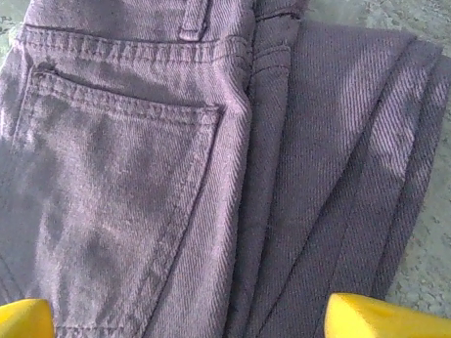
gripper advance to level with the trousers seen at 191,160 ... 10.0 cm
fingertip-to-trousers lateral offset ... right 0.2 cm
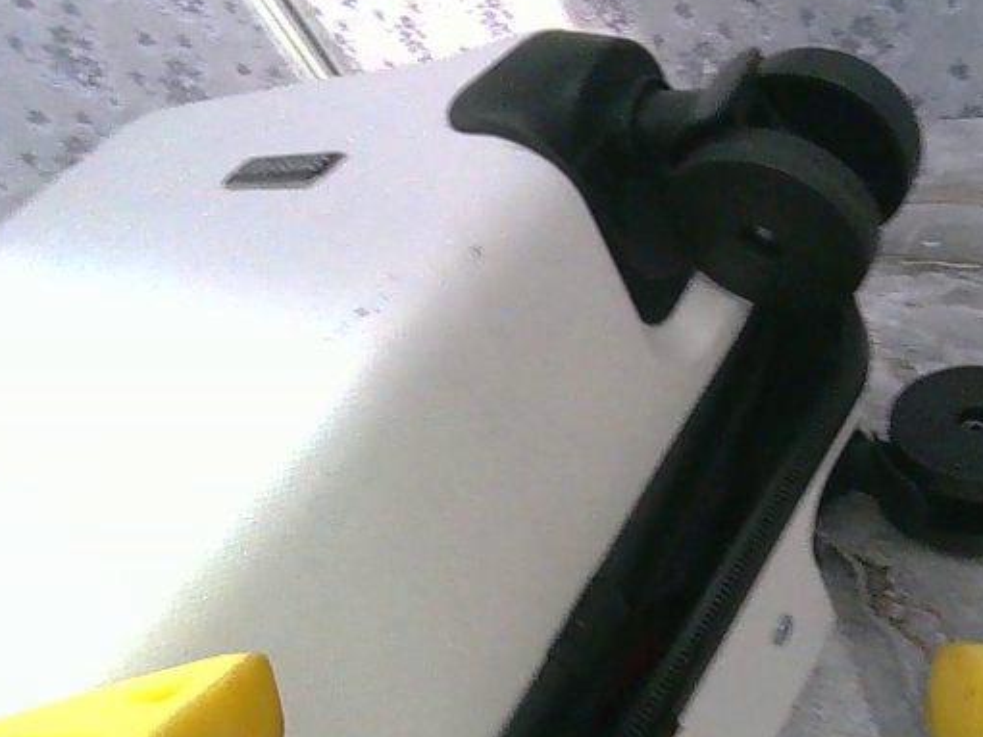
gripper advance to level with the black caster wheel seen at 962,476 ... 13.9 cm
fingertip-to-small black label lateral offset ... left 8.7 cm
